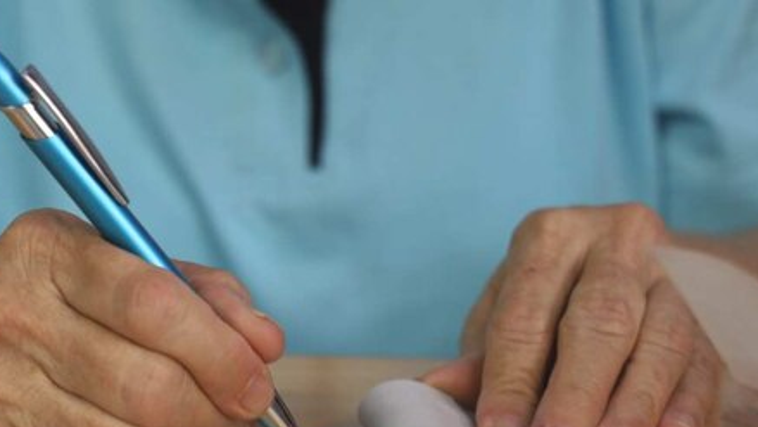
1. The blue ballpoint pen @ (x=87, y=182) is how far from the pen clip @ (x=71, y=130)? Use a full sentence.
The straight-line distance between the pen clip @ (x=71, y=130) and the blue ballpoint pen @ (x=87, y=182) is 1.4 cm.
2. The spot at (x=494, y=386) is how far from the spot at (x=69, y=50)? Use a full sentence.
The straight-line distance between the spot at (x=69, y=50) and the spot at (x=494, y=386) is 31.3 cm.
3. The spot at (x=499, y=116) is how far from the spot at (x=235, y=38)? Use a full sentence.
The straight-line distance between the spot at (x=235, y=38) and the spot at (x=499, y=116) is 10.6 cm.
4. Which is farther from the spot the photo was taken from, the spot at (x=235, y=38) or the spot at (x=494, y=386)? Use a full sentence.
As for the spot at (x=235, y=38) and the spot at (x=494, y=386), the farther away is the spot at (x=235, y=38).
5. Depth to the pen clip, please. Use a full sentence.
From where the picture was taken, the pen clip is about 70.6 cm away.
6. From where this photo was taken, how far away is the blue ballpoint pen? Use a full sentence.
Looking through the camera, the blue ballpoint pen is about 70.6 cm away.
7. please estimate depth for the spot at (x=499, y=116)
Use a full sentence.
Relative to the camera, the spot at (x=499, y=116) sits at a depth of 101.9 cm.
